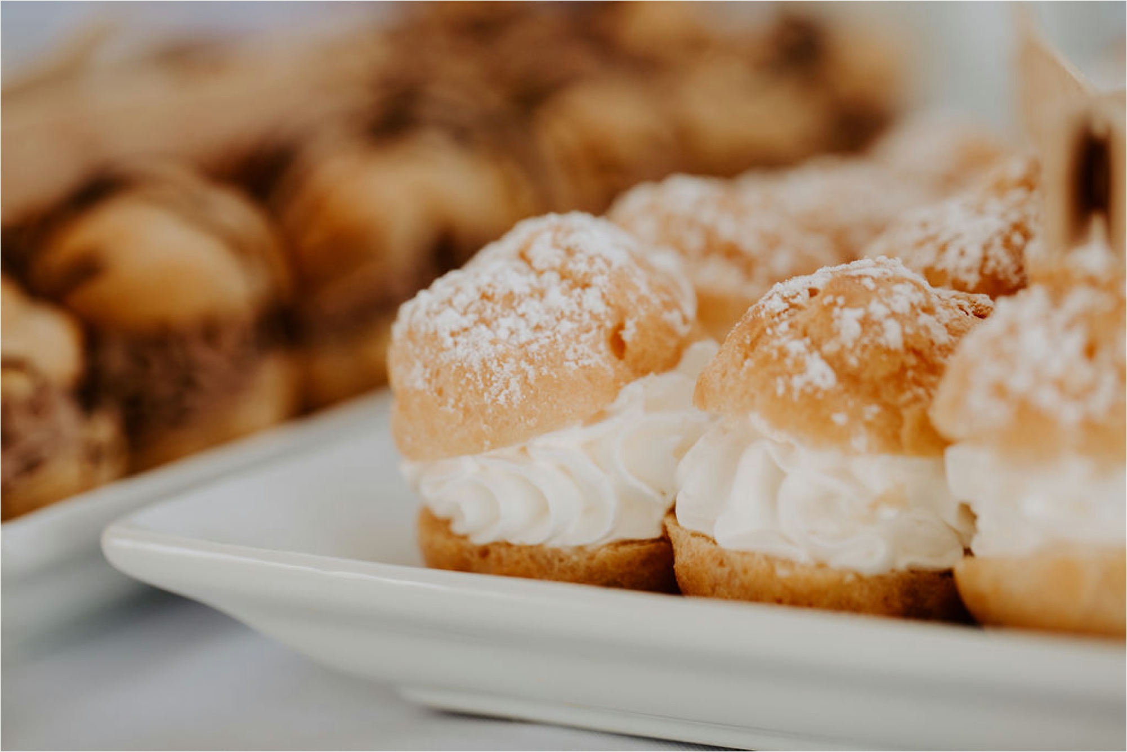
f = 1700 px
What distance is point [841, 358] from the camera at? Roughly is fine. Around 25 centimetres
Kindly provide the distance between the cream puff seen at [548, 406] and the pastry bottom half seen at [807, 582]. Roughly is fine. Around 5 centimetres
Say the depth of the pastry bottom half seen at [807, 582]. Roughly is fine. Around 26 centimetres
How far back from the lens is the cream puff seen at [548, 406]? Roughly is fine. Around 28 centimetres
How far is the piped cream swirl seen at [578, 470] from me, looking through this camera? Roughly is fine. Around 28 centimetres
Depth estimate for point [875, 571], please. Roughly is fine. Around 26 centimetres
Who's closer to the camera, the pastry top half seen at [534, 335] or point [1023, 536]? Point [1023, 536]
